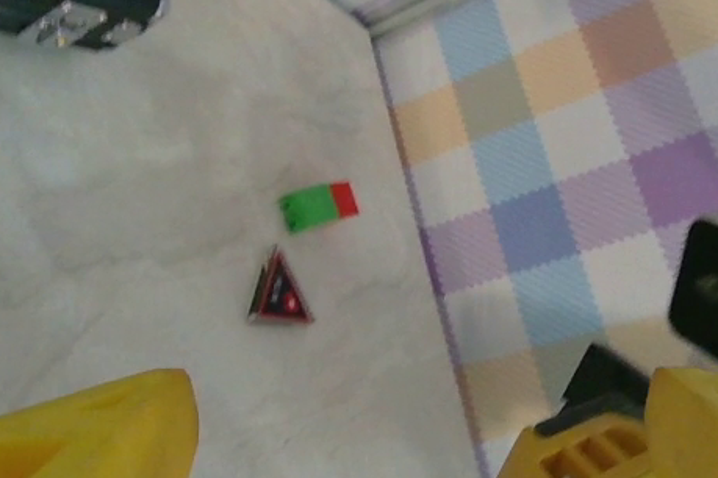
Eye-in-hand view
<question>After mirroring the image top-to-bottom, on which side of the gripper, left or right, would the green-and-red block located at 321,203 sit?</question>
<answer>left</answer>
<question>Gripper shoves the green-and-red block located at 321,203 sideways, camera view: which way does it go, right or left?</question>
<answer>left</answer>
